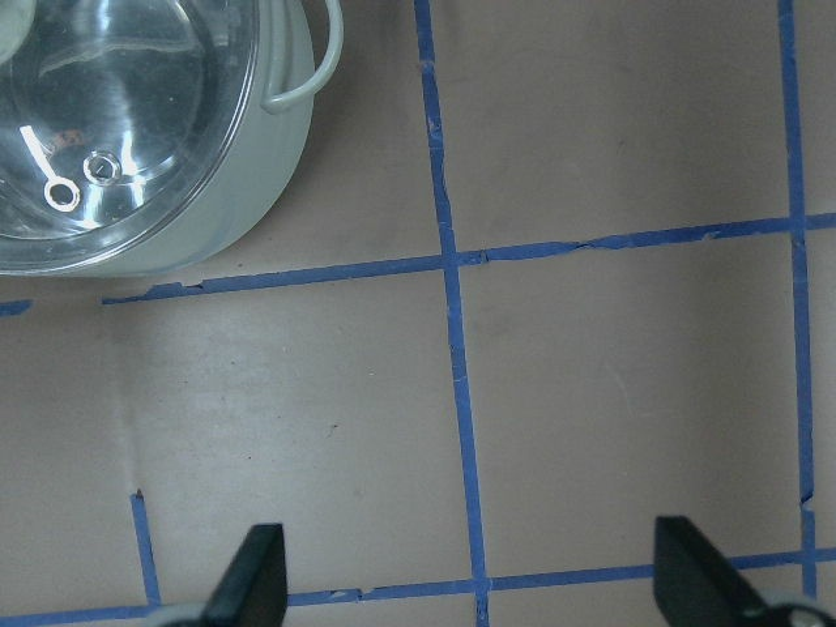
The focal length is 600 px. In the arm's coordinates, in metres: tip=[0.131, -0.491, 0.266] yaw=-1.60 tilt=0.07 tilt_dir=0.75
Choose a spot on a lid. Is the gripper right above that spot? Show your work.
Lid: at (123, 92)
Where the gripper would land: (457, 377)
Offset right in the picture ≈ -0.195 m
Offset up in the picture ≈ 0.183 m
Picture right, in the arm's axes = (cos(yaw), sin(yaw)) = (cos(-1.60), sin(-1.60)) = (-0.029, -1.000)
Picture up, in the arm's axes = (-sin(yaw), cos(yaw)) = (1.000, -0.029)
Move = offset right × picture right + offset up × picture up = -0.195 × (-0.029, -1.000) + 0.183 × (1.000, -0.029) = (0.189, 0.190) m
Target = tip + move = (0.131, -0.491) + (0.189, 0.190) = (0.320, -0.301) m
Distance to move = √(0.189² + 0.190²) = 0.268 m
Lined up (within 0.02 m)? 0.268 ≥ 0.02, so no
